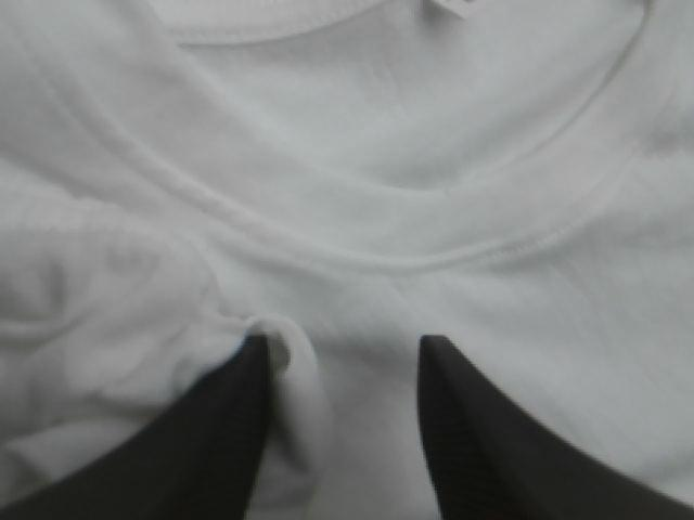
What left/right and up/down correction puts the T-shirt at (345, 179) dead ahead of the jaws?
1: left 0.1 cm, up 3.6 cm
2: left 0.1 cm, down 3.6 cm
-> 1
What is the projected distance from the fingertips to the T-shirt at (345, 179) along the approach direction?
1: 10.2 cm
2: 3.4 cm
3: 5.9 cm
-> 2
